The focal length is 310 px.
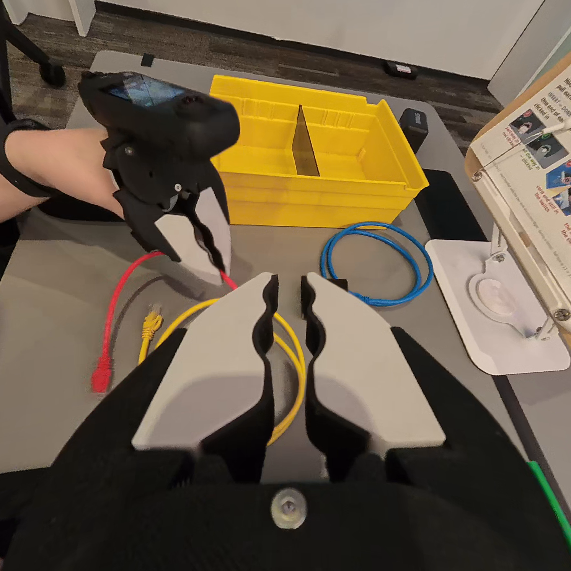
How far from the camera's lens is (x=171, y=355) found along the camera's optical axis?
0.086m

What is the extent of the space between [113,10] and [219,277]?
118.35 inches

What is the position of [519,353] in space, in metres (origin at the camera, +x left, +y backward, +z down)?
(-0.323, -0.413, 0.094)

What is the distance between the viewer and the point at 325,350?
86 mm

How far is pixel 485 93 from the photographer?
2.884 metres

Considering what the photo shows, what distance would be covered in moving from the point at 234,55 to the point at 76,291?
101.14 inches

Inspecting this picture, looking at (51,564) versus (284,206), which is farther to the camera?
(284,206)

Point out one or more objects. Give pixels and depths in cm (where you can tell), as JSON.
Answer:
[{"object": "table", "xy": [45, 383], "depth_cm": 30.0}, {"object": "red cord", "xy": [109, 320]}, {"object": "yellow cord", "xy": [296, 355]}, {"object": "yellow divided bin", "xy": [315, 196], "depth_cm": 41.3}, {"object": "coiled blue cord", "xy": [375, 264]}]

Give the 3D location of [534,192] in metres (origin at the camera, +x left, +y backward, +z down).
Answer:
(-0.272, -0.330, -0.100)

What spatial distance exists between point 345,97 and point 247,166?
19.3 centimetres

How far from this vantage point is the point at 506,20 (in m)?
2.563

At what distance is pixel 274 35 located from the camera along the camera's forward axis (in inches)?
97.62

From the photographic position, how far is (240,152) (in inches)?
21.19

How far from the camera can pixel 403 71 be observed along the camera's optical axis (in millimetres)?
2637

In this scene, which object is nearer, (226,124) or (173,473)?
(173,473)

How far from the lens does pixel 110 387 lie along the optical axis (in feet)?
1.010

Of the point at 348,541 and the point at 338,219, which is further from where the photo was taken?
the point at 338,219

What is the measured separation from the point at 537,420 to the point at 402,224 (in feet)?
1.080
